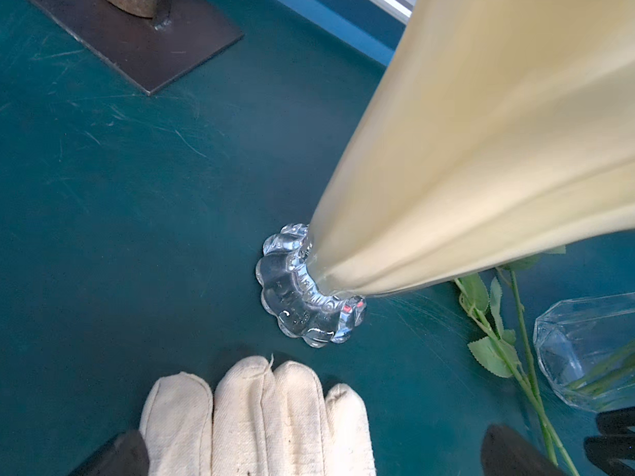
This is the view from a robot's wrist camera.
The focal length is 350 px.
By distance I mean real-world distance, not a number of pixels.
| d(the point at (224, 139), the point at (238, 337)) | 14.5 centimetres |
| direct distance the point at (625, 20)–the point at (125, 439) | 13.6 centimetres |
| shallower of the point at (224, 139) and the point at (481, 188) | the point at (481, 188) |
| closest to lens, the point at (238, 337) or the point at (188, 20) | the point at (238, 337) |
| the point at (455, 71) to the point at (481, 188) dist | 3.3 centimetres |
| the point at (125, 439) or the point at (625, 20) in front | the point at (625, 20) |
| the point at (455, 71) camera depth | 9.6 centimetres |
